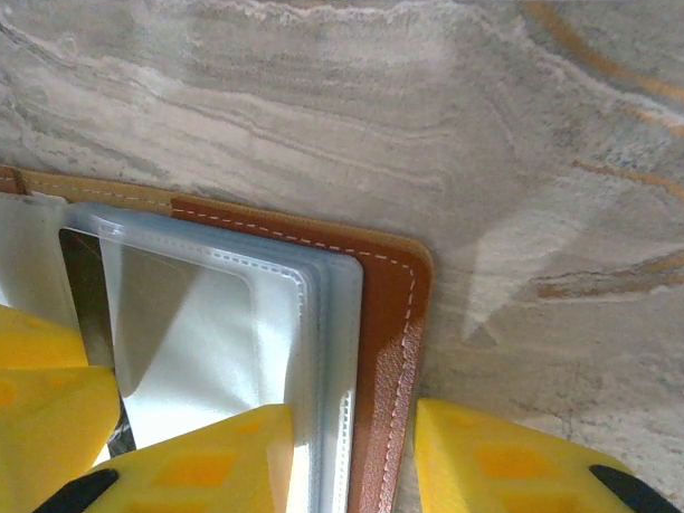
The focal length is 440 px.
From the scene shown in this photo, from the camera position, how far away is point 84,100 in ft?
0.315

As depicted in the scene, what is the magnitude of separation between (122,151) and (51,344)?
0.182 feet

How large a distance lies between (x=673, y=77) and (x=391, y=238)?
4.7 cm

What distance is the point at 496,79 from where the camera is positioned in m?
0.065

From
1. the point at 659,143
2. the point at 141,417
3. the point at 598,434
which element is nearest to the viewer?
the point at 659,143

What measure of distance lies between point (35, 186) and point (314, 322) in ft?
0.270

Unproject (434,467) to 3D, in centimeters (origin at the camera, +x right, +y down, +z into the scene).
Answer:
(1.6, 3.6, 7.3)

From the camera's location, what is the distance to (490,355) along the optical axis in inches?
3.29

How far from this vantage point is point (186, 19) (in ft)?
0.263

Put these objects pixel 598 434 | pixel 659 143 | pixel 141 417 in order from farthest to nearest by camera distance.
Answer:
pixel 141 417 → pixel 598 434 → pixel 659 143

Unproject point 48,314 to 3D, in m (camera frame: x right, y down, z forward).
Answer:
(-0.082, 0.016, 0.122)

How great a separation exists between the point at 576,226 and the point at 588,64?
2.4 centimetres

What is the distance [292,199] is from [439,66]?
0.036m

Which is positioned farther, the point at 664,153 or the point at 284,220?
the point at 284,220

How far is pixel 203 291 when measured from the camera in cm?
9.1

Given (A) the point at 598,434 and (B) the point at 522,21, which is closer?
(B) the point at 522,21

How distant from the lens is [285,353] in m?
0.087

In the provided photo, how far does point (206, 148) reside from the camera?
8.9 centimetres

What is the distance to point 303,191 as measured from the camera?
85 mm

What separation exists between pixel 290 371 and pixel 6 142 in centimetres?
9.3

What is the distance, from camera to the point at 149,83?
0.088 m

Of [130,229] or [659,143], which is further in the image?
[130,229]

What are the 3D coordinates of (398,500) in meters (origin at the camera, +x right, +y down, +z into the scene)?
(0.014, 0.060, 0.107)
